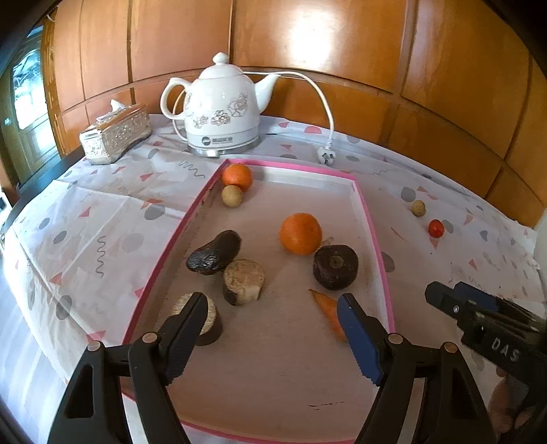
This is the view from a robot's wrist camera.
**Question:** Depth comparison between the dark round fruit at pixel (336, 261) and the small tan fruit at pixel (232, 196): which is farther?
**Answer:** The small tan fruit, it's more distant.

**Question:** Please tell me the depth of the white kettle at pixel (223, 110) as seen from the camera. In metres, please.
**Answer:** 0.291m.

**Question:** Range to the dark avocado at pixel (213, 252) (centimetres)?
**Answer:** Approximately 15.5cm.

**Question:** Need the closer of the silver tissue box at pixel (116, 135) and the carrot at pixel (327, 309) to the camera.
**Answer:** The carrot is nearer the lens.

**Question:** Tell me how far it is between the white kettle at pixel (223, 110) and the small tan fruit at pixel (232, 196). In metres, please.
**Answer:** They're about 0.175m apart.

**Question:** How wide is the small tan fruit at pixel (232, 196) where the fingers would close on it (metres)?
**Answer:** Around 0.026m across.

